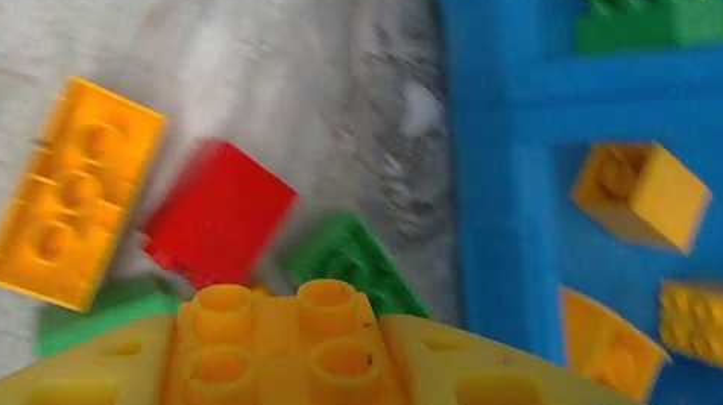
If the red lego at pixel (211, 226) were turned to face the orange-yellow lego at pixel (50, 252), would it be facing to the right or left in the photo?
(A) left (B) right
A
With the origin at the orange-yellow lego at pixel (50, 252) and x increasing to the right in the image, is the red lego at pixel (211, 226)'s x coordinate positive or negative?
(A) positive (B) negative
A
